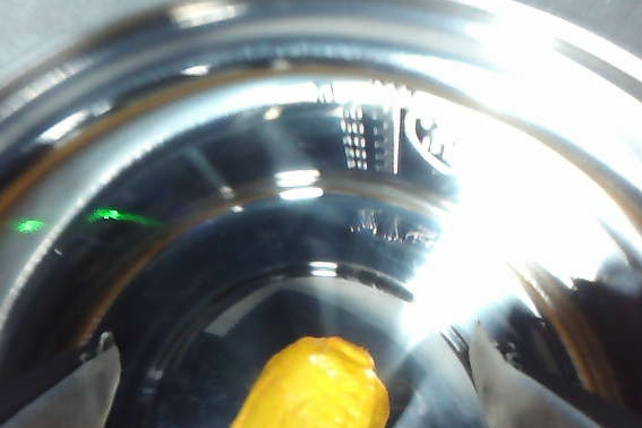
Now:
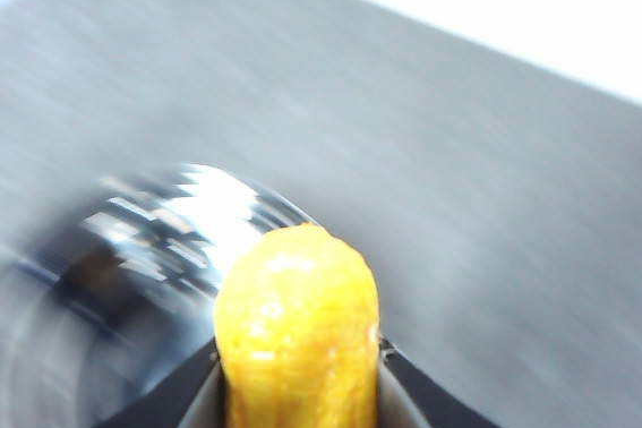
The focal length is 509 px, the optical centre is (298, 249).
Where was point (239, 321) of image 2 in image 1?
moved
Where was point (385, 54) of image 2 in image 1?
out of view
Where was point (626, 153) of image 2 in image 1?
out of view
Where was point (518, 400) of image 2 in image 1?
out of view
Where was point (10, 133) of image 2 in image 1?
out of view
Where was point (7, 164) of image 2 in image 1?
[17, 15]
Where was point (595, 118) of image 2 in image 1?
out of view
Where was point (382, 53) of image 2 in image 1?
out of view
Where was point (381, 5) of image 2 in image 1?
out of view
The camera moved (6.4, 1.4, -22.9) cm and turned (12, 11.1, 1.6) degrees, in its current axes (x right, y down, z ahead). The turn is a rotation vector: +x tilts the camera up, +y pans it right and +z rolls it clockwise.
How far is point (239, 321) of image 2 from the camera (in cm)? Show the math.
Match in image 1: it moved, so can't triangulate
Depth by eye ≈ 10.4 cm
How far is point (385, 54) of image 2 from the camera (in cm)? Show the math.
Match in image 1: out of view, so can't triangulate
Depth by eye ≈ 58.5 cm
